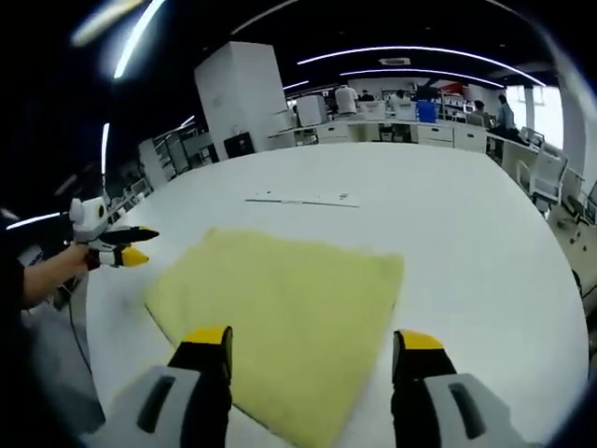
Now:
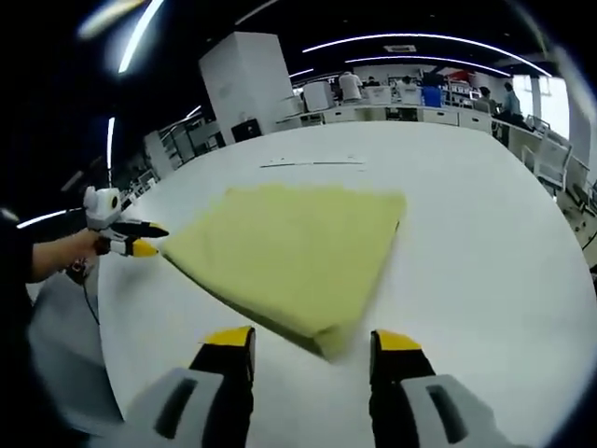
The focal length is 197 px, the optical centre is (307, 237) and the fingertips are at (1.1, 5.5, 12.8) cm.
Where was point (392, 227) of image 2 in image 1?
[389, 306]
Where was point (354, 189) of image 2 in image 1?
[345, 248]
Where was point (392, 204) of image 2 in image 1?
[389, 275]
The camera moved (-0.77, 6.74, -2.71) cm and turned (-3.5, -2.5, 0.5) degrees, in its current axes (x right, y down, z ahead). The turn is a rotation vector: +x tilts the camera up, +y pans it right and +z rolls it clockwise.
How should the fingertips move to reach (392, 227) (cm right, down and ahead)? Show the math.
In image 1: (389, 306)
Lens distortion: too large to triangulate
Depth: about 19.4 cm
Right of the camera: about 9.0 cm
Down from the camera: about -1.1 cm
Offset = (right, down, depth) - fingertips = (9.0, -1.1, 19.4) - (1.1, 5.5, 12.8) = (7.9, -6.6, 6.6) cm
Would the fingertips close on that exact spot? no
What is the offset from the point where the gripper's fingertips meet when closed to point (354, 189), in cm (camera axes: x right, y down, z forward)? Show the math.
In image 1: (345, 248)
Lens distortion: small
With the camera's turn undone = (345, 248) rotated by (3.5, 2.5, -0.5) degrees = (354, 236)
Parallax in y = 236 - 189 = 47 px
Pixels from centre = 236 - 237 = -1 px
Depth = (focal length * move down - pixels from centre * move ahead) / parallax = (197 * 6.74 - (-1) * (-2.71)) / 47 = (1327.78 - 2.71) / 47 = 1325.07 / 47 = 28.2 cm
Right of the camera: about 7.0 cm
Down from the camera: about -7.3 cm
Offset = (right, down, depth) - fingertips = (7.0, -7.3, 28.2) - (1.1, 5.5, 12.8) = (5.9, -12.8, 15.4) cm
Would the fingertips close on that exact spot? no
